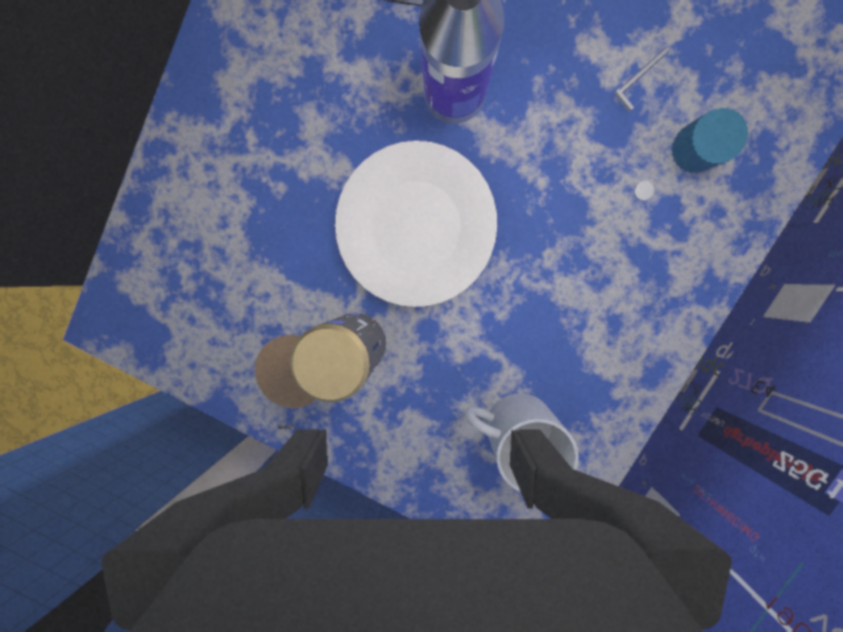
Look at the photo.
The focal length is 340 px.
sideways offset the plate at (x=415, y=223) vs gripper
(Unit: centimetres)
0.4 cm to the left

sideways offset the cap at (x=710, y=140) vs gripper
1) 29.6 cm to the right
2) 29.6 cm to the left
1

sideways offset the coaster at (x=279, y=374) vs gripper
1) 17.4 cm to the left
2) 17.4 cm to the right
1

sideways offset the coin at (x=643, y=190) vs gripper
1) 25.1 cm to the left
2) 25.1 cm to the right
2

sideways offset the bottle at (x=459, y=54) vs gripper
1) 3.2 cm to the left
2) 3.2 cm to the right
2

sideways offset the can at (x=337, y=357) vs gripper
1) 7.4 cm to the left
2) 7.4 cm to the right
1

In 3D, how far are the fingertips from the mug at (x=514, y=416)?
1) 25.9 cm
2) 46.7 cm
3) 84.1 cm
4) 14.4 cm
1

